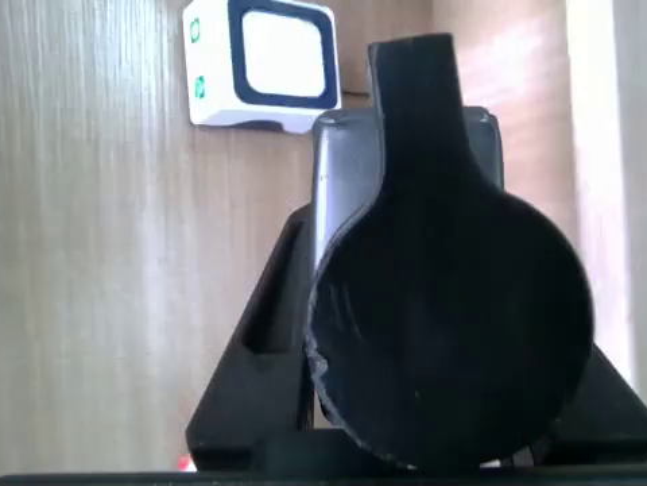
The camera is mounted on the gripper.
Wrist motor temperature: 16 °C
Camera distance of the point at (12, 174)? (in centimeters) Just the number.
Answer: 29.6
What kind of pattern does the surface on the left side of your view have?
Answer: Streaky wood grain
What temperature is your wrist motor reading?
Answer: 16 °C
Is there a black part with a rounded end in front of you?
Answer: Yes, a black part with a large rounded end is in front of you.
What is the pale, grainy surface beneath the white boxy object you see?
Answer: A wooden surface
Tell me which of the point at (223, 289) and the point at (59, 27) is more distant from the lens.
Answer: point at (223, 289)
Taking the point at (15, 197) as the reference, how far behind it is the point at (251, 201) in depth? (in centimeters) Just the number.
Answer: 9.5
If I'm looking through this camera, how far away is the spot at (262, 61)? (in centimeters) Just the number.
Answer: 33.5
